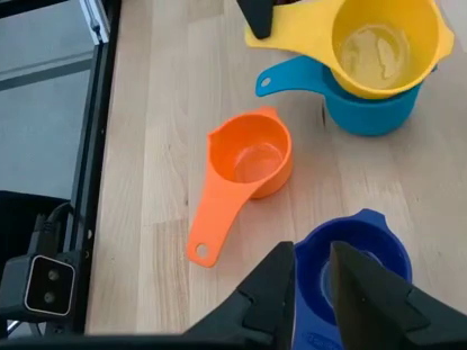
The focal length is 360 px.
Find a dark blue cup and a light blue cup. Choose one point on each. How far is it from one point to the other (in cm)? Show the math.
Dark blue cup: pixel (395, 254), depth ≈ 23.4 cm
Light blue cup: pixel (368, 107), depth ≈ 27.8 cm
Offset across the image ≈ 10.7 cm
Depth offset = 27.8 - 23.4 = 4.4 cm
Straight-line distance = √(offset across the image² + depth offset²) = √(10.7² + 4.4²) = 11.6 cm
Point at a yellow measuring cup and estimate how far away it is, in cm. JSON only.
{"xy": [385, 45], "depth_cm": 25.9}
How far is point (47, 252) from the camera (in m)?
0.295
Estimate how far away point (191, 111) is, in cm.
36.6
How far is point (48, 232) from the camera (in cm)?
30.4
